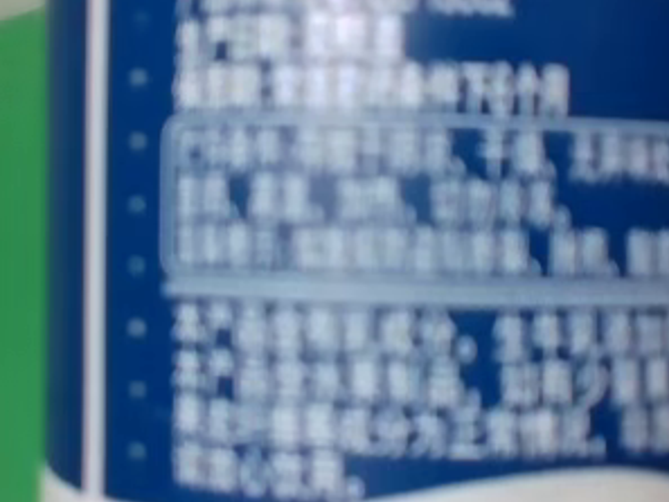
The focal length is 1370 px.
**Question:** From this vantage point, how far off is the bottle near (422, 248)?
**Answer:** The bottle near (422, 248) is at a depth of 7.1 centimetres.

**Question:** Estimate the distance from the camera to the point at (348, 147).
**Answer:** From where the picture was taken, the point at (348, 147) is about 7.1 centimetres away.

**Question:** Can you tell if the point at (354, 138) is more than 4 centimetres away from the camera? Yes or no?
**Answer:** yes

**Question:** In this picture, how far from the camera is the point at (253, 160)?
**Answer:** The distance between the lens and the point at (253, 160) is 7.2 centimetres.

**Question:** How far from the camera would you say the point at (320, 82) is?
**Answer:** The distance from the camera to the point at (320, 82) comes out to 7.1 centimetres.

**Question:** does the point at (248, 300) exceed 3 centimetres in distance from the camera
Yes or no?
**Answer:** yes

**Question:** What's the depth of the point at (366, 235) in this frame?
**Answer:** The camera sees the point at (366, 235) at a depth of 7.1 centimetres.

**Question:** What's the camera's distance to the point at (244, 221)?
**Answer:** From where the picture was taken, the point at (244, 221) is about 7.2 centimetres away.

